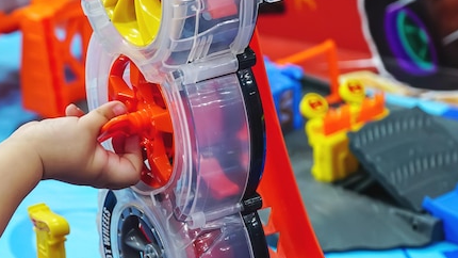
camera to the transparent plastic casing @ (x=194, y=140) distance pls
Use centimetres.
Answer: 85.3
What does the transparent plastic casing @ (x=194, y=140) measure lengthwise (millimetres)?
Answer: 155
